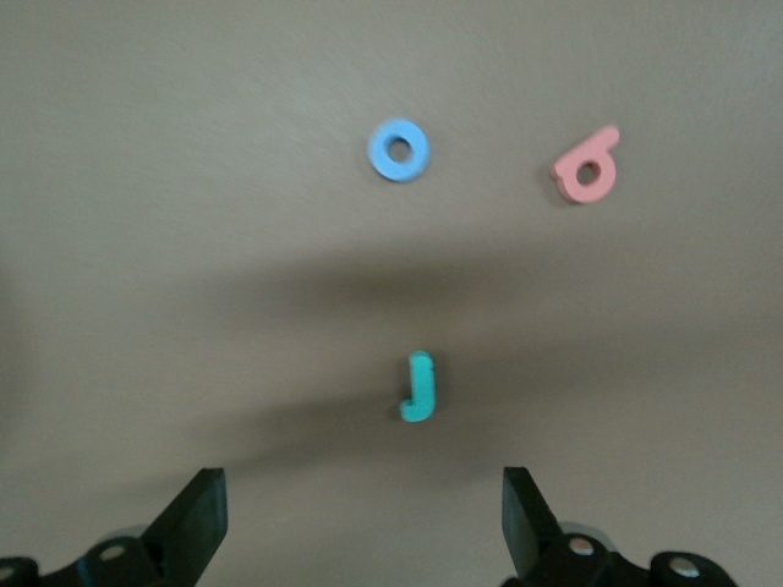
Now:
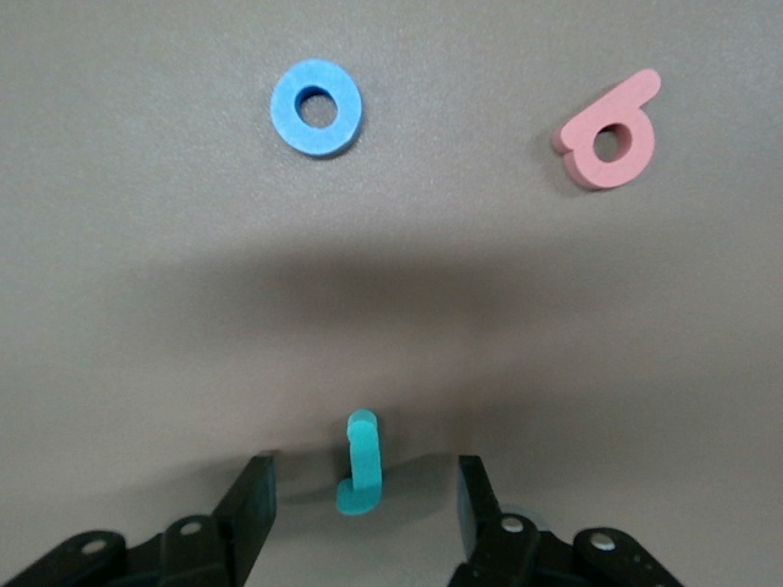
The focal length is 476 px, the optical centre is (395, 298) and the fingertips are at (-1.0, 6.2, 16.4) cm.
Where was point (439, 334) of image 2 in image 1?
[472, 300]
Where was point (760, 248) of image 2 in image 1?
[689, 243]
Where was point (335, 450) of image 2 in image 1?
[399, 379]
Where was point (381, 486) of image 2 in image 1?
[433, 401]
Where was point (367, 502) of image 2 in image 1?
[424, 412]
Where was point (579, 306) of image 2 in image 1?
[567, 281]
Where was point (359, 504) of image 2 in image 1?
[418, 414]
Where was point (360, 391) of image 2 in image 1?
[416, 338]
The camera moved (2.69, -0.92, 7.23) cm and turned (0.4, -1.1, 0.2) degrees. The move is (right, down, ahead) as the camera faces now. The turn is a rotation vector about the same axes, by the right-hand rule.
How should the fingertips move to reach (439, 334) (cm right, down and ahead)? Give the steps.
Match in image 1: (472, 300)
Lens distortion: small
With the camera's turn undone = (472, 300) rotated by (-0.4, 1.1, -0.2) degrees = (481, 303)
Shift in x = 481 - 439 = 42 px
Pixels from centre = 481 - 395 = 86 px
Depth = (focal length * move right - pixels from centre * move ahead) / shift = (476 * 2.69 - 86 * 7.23) / 42 = (1280.44 - 621.78) / 42 = 658.66 / 42 = 15.7 cm
Right of the camera = (x - centre x) * depth / focal length = (439 - 395) * 15.7 / 476 = 1.5 cm
Down from the camera = (y - centre y) * depth / focal length = (334 - 298) * 15.7 / 476 = 1.2 cm
From the fingertips = (right, down, depth) - fingertips = (1.5, 1.2, 15.7) - (-1.0, 6.2, 16.4) = (2.5, -5.0, -0.7) cm
Would closing now pinch that exact spot? no
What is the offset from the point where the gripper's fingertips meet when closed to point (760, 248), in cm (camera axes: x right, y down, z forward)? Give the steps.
Match in image 1: (689, 243)
Lens distortion: small
With the camera's turn undone = (689, 243) rotated by (-0.4, 1.1, -0.2) degrees = (701, 245)
Shift in x = 701 - 760 = -59 px
Pixels from centre = 701 - 395 = 306 px
Depth = (focal length * move right - pixels from centre * move ahead) / shift = (476 * 2.69 - 306 * 7.23) / (-59) = (1280.44 - 2212.38) / (-59) = -931.94 / (-59) = 15.8 cm
Right of the camera ~ 12.3 cm
Down from the camera ~ -1.7 cm
From the fingertips = (right, down, depth) - fingertips = (12.3, -1.7, 15.8) - (-1.0, 6.2, 16.4) = (13.3, -7.9, -0.6) cm
Would closing now pinch that exact spot? no
